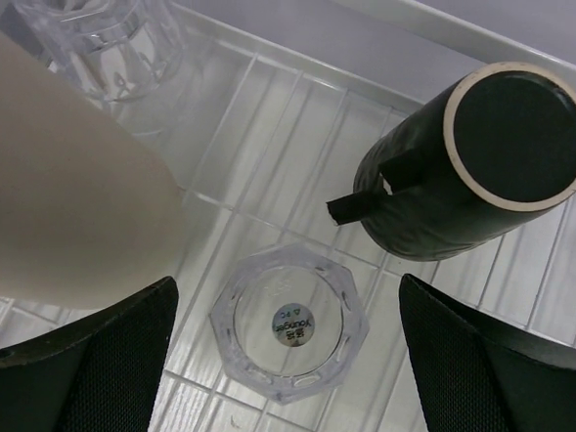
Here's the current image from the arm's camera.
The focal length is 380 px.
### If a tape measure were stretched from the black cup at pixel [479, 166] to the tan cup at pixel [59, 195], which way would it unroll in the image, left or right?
left

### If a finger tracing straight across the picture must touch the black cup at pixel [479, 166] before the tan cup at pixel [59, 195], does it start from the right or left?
right

